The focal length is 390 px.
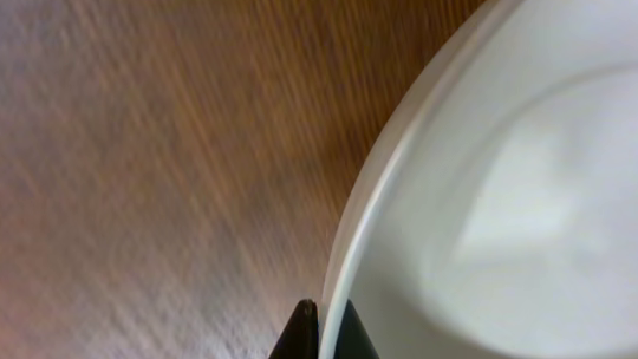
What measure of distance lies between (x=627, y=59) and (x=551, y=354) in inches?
4.44

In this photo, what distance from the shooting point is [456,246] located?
0.12m

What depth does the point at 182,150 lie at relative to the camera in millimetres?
104

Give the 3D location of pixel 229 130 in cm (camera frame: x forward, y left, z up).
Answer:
(10.3, 2.4, 1.3)

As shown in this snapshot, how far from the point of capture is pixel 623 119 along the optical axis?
0.12 meters

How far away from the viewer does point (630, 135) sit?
0.12 metres

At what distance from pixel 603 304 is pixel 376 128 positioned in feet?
0.39

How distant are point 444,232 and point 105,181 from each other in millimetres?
101

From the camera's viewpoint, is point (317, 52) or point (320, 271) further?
point (320, 271)

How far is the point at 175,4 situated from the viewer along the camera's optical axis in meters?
0.09

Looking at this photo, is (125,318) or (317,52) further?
(125,318)

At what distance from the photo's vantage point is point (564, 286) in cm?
13.8

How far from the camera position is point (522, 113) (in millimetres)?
110

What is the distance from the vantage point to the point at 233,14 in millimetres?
94

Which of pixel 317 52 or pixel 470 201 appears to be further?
pixel 470 201

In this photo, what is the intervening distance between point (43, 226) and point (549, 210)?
0.507 feet

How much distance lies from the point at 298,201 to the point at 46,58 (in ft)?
0.24

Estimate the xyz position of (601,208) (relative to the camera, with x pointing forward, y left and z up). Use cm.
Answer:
(12.7, -9.6, -1.0)

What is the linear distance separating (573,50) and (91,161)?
13.4 cm

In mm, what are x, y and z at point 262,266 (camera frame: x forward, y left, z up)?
(119, 17, -27)

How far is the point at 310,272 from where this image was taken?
0.12m
